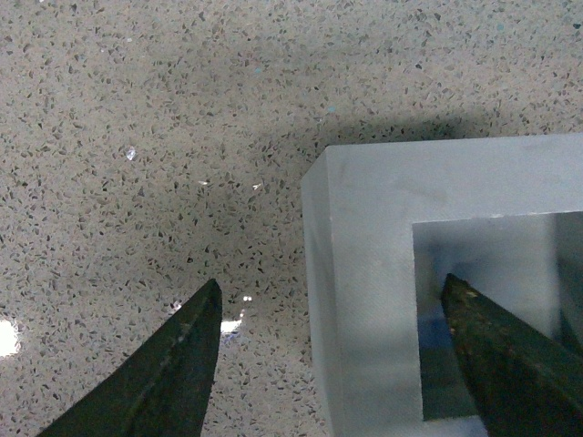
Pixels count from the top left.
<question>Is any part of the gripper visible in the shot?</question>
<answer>Yes, dark gripper fingers show at the bottom of the frame.</answer>
<question>Let me know whether the surface at [327, 151] is farther from the camera than 14 cm. Write 1 for yes and 0 for no.</question>
<answer>0</answer>
<question>closest to cam between the surface at [237, 204] and the square-recess gray cube at [359, 274]? Answer in a sentence.</question>
<answer>The closer one is the square-recess gray cube at [359, 274].</answer>
<question>Please tell me the depth of the surface at [530, 235] as seen from the camera. Answer in a sentence.</question>
<answer>It's about 10.4 cm away.</answer>
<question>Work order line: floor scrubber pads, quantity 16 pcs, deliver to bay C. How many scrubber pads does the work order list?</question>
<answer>The work order lists 16 pcs.</answer>
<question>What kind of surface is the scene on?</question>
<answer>It's a grey speckled surface that looks like stone or polished concrete.</answer>
<question>Range to the surface at [421, 217]? Tell me briefly.</question>
<answer>Maybe 8.8 cm.</answer>
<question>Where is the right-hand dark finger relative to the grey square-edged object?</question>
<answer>The right-hand finger is over the opening of the grey object, partly blocking the view of it.</answer>
